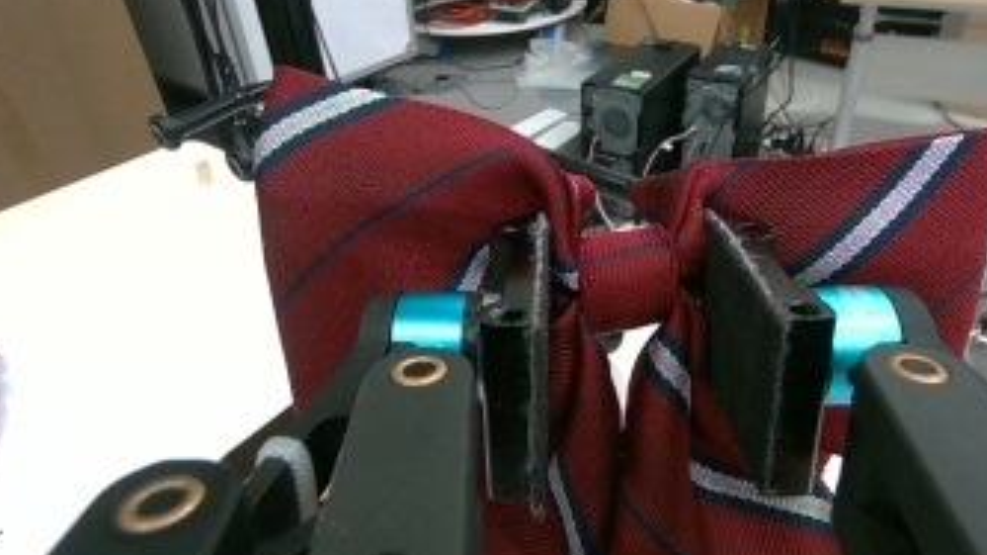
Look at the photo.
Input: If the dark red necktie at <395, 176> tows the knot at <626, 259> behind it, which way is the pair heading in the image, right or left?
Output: left
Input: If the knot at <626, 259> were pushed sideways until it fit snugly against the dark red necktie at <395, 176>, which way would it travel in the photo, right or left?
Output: left
